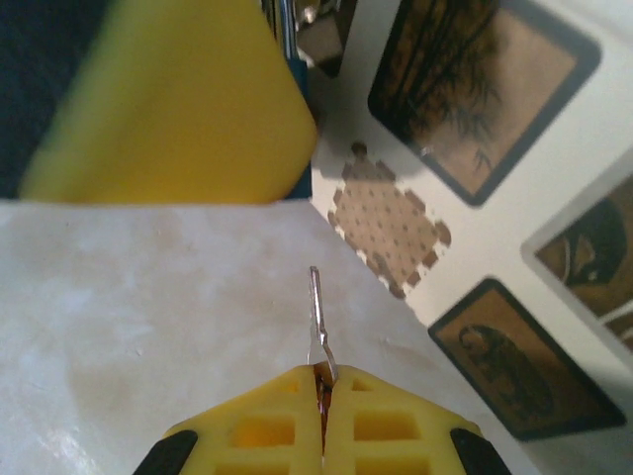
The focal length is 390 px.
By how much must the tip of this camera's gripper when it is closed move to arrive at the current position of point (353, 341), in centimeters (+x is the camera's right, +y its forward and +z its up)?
(1.3, 4.9, -0.1)

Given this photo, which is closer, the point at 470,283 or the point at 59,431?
the point at 470,283

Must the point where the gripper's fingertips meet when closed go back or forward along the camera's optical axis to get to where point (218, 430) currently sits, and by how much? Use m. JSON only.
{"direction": "back", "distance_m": 0.029}

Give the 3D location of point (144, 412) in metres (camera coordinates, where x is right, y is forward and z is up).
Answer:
(-0.061, 0.137, -0.060)

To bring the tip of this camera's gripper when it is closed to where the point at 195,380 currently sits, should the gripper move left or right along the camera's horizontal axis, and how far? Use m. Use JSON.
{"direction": "left", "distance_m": 0.044}

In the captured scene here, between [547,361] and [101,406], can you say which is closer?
[547,361]

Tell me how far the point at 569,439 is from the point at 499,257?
0.108 feet

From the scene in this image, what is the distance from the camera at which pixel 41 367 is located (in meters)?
0.14

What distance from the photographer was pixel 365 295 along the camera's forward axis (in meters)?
0.15

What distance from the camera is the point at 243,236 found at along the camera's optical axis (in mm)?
161

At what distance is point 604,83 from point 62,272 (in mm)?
183

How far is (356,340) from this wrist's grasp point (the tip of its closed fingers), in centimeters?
5.1

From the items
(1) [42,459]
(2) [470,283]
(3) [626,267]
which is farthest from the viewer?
(1) [42,459]

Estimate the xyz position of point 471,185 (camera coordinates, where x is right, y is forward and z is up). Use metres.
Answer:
(0.024, 0.059, 0.009)

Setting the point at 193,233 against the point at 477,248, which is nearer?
the point at 477,248

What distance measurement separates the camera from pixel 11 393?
14.2cm

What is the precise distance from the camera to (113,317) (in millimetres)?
151

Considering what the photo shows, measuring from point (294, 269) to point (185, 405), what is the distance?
0.06 metres

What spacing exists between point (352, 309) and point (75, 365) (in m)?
0.11

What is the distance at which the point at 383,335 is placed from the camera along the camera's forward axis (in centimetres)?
14.2

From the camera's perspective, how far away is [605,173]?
44 mm

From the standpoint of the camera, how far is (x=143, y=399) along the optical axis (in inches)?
5.45

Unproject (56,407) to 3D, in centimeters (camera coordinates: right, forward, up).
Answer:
(-9.4, 13.9, -6.0)

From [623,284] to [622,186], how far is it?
0.042 ft

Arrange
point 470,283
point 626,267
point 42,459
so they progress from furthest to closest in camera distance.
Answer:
1. point 42,459
2. point 470,283
3. point 626,267

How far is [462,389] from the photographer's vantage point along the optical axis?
13.3 centimetres
